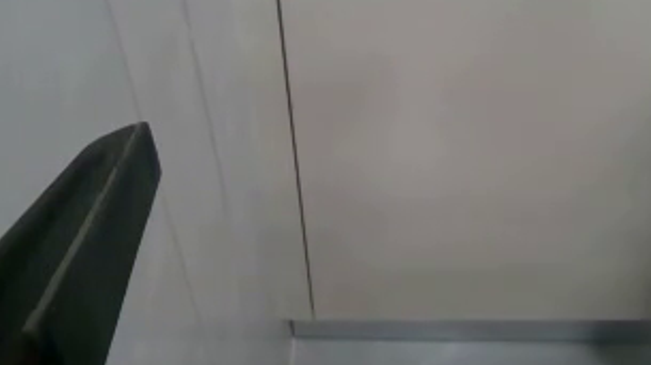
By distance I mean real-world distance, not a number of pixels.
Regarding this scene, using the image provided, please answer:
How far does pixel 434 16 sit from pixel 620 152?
23.0 centimetres

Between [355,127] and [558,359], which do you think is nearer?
[355,127]

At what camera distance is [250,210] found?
60.0 centimetres

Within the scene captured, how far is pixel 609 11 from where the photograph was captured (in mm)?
535

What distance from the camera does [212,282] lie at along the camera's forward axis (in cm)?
48.5

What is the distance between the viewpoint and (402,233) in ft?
2.327

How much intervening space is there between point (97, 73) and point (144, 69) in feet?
0.187

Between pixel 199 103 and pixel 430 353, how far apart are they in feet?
1.655

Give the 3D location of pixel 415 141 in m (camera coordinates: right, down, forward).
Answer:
(0.082, -0.038, 0.633)

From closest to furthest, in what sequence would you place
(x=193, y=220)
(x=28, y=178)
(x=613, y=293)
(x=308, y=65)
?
(x=28, y=178) < (x=193, y=220) < (x=308, y=65) < (x=613, y=293)

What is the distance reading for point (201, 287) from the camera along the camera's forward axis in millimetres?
455

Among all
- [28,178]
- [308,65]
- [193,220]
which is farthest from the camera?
[308,65]

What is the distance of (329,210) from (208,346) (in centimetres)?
23.7

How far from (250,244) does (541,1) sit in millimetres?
312

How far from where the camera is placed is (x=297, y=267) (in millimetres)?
738

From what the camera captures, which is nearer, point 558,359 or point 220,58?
point 220,58

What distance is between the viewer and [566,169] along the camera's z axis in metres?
0.646

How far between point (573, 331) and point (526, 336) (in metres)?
0.058

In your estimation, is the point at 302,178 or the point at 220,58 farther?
the point at 302,178

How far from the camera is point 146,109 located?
0.352 m

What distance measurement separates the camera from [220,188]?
1.635ft

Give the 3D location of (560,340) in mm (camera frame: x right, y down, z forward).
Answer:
(286, 192, 830)

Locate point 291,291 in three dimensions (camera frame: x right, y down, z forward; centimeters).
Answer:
(-3.7, 11.9, 77.1)
